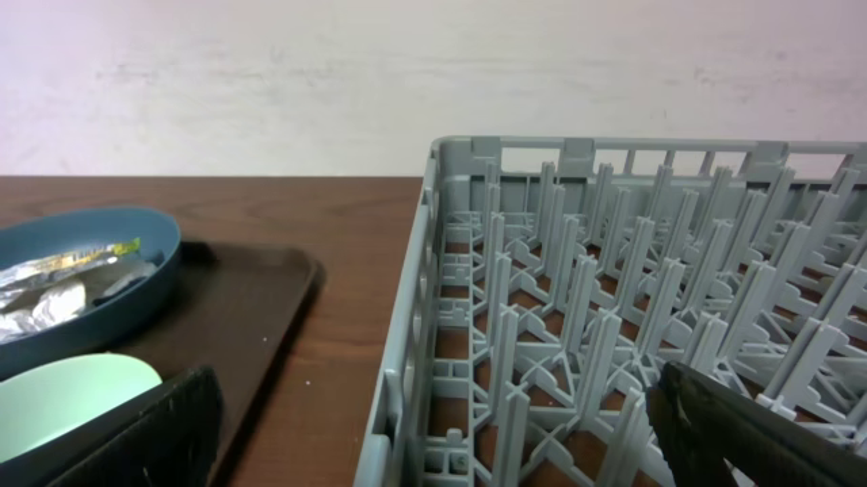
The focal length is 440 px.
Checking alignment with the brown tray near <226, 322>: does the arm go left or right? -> left
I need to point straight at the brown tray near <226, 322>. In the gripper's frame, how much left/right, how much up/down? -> left by 17.2cm; down by 14.3cm
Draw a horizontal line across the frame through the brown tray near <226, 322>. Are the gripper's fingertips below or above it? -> below
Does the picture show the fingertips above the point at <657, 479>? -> yes
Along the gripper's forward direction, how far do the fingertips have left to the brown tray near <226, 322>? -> 23.3cm
